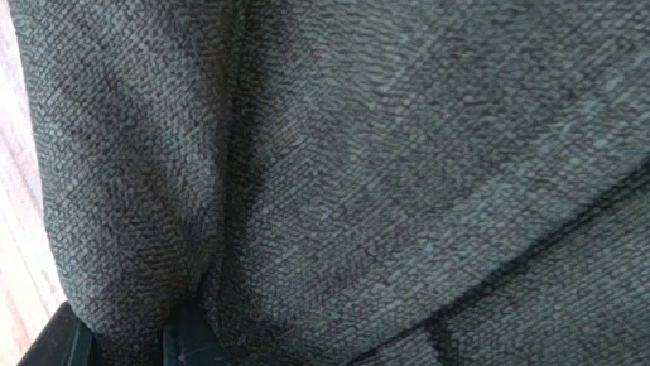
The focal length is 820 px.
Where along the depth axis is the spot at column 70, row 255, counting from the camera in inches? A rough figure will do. 5 inches
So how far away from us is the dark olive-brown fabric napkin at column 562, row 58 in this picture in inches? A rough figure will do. 4 inches
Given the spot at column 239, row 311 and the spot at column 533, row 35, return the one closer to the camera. the spot at column 533, row 35
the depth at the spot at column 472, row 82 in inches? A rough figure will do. 5 inches
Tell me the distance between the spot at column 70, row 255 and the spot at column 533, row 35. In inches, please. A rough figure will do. 3 inches
